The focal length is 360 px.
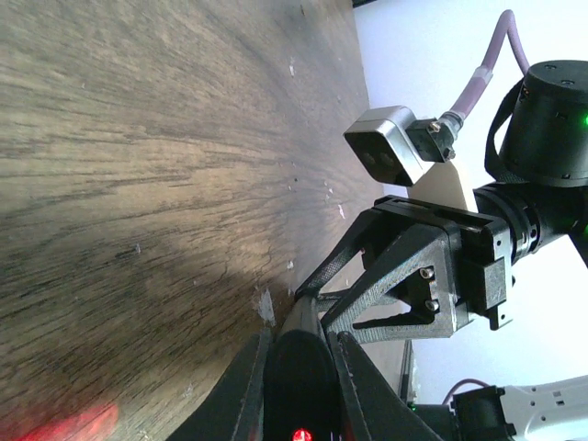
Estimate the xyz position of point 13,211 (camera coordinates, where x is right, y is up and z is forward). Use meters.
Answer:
(-0.062, 0.003, 0.077)

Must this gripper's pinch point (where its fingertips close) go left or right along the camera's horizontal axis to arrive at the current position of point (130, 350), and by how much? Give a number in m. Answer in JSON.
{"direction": "left", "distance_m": 0.048}

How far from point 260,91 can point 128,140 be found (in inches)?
4.85

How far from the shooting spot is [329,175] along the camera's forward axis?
346 millimetres

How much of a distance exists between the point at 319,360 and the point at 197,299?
2.79 inches

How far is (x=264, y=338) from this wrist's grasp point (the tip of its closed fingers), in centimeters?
1.5

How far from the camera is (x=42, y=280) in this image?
0.264ft

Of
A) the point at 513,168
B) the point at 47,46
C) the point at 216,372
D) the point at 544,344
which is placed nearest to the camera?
the point at 47,46

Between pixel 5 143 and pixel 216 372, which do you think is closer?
pixel 5 143

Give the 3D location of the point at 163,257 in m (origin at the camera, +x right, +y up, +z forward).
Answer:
(-0.044, -0.011, 0.118)

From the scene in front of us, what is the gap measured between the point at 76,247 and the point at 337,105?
15.51 inches

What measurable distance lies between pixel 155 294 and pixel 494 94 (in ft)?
2.593

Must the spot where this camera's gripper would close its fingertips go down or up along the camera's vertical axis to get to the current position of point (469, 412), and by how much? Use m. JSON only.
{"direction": "down", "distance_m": 0.219}

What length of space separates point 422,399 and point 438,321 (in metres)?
0.753

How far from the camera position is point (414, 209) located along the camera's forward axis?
22.4cm

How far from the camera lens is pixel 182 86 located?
14.2 cm

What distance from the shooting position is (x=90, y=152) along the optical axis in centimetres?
9.7

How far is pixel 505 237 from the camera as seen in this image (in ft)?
0.603

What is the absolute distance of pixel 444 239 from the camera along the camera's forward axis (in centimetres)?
18.3

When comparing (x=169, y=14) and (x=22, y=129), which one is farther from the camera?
(x=169, y=14)

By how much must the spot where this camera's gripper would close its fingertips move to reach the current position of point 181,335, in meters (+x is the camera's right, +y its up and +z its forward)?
(-0.040, -0.003, 0.025)

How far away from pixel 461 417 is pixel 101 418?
1.720ft

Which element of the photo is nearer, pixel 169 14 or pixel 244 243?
pixel 169 14

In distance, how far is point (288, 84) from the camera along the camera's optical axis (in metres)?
0.268

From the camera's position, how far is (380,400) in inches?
2.37

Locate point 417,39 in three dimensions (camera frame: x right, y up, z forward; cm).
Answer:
(25.1, 38.5, 74.8)

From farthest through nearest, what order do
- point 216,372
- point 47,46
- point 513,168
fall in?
point 513,168, point 216,372, point 47,46
